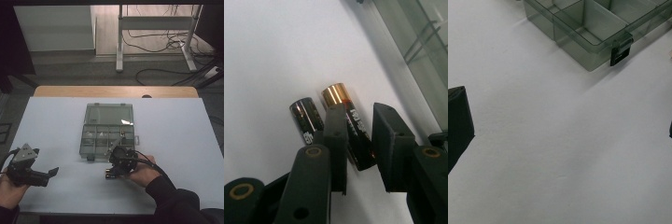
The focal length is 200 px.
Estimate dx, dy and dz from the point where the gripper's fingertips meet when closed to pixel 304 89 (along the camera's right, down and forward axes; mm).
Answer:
(-31, -21, 15)

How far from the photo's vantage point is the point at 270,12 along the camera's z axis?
13.5 cm

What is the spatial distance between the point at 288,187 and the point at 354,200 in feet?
0.244

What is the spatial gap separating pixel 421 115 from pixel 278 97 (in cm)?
8.8

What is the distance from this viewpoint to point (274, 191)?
64 millimetres

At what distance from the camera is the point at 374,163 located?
0.094m

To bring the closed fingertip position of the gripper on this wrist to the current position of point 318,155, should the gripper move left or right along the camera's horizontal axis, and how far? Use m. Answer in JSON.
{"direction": "left", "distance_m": 0.017}

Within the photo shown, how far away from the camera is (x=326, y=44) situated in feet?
0.428

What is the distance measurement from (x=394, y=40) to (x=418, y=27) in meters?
0.035

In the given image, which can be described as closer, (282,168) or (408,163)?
(408,163)

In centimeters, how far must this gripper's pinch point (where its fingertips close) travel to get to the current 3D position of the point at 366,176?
3.2

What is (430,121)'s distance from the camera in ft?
0.395

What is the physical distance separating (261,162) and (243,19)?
0.310 ft

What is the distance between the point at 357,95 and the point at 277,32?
6.7cm

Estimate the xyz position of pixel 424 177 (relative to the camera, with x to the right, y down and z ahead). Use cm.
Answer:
(2.6, 1.9, 5.9)

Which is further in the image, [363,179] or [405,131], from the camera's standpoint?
[363,179]

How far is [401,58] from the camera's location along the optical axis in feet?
0.415

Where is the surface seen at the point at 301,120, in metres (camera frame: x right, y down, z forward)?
(-0.019, 0.005, 0.111)

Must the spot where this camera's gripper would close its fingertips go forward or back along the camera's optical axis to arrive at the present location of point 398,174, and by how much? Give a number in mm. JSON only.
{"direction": "back", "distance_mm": 37}

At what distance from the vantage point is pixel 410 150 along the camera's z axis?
72 millimetres

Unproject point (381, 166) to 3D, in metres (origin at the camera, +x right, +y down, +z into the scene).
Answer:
(0.019, 0.023, 0.084)

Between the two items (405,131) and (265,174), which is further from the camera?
(265,174)

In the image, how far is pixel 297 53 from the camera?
13.0 centimetres

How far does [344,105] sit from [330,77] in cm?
3.5

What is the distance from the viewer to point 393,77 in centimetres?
12.6
